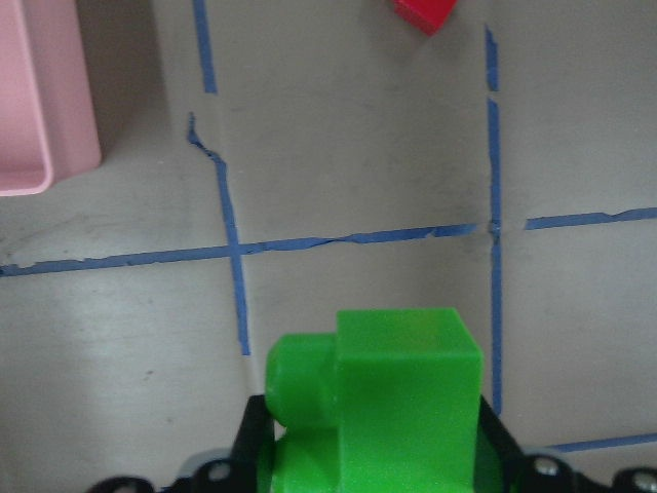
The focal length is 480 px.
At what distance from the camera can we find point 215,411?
461mm

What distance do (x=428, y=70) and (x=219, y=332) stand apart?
29.6 cm

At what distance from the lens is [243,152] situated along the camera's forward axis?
1.337ft

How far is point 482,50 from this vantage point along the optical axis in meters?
0.399

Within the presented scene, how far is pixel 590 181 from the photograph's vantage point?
0.430 meters

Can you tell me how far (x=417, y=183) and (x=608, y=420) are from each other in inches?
12.52

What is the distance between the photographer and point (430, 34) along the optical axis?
38.8 centimetres

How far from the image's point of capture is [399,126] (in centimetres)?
41.0

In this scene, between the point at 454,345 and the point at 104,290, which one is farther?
the point at 104,290

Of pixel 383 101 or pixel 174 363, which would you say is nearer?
pixel 383 101

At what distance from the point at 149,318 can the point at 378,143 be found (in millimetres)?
260

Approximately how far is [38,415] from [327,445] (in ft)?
1.418

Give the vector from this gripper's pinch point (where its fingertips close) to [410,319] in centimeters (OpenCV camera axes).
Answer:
(1.2, -3.6, -1.8)

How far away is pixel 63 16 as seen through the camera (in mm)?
345

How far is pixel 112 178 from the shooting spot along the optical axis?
40.7cm

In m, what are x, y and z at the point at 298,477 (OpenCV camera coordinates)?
(-0.009, 0.065, 0.135)

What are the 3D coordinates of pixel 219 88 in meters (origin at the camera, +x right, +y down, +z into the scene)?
(-0.092, -0.130, 0.395)

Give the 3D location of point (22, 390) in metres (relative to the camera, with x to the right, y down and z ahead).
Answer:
(-0.290, 0.136, 0.446)

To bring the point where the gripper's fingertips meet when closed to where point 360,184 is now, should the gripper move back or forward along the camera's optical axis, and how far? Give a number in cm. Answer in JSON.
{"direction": "forward", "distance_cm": 25.9}

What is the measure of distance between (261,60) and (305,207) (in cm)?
12.7

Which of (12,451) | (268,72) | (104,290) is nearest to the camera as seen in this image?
(268,72)

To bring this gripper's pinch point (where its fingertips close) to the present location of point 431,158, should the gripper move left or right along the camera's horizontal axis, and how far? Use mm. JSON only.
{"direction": "right", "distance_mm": 76}

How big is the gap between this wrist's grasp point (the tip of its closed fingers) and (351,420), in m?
0.037

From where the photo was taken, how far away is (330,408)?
0.432 ft

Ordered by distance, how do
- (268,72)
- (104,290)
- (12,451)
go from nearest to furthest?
1. (268,72)
2. (104,290)
3. (12,451)

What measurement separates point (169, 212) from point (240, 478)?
13.40 inches

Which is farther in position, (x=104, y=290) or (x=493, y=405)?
(x=493, y=405)
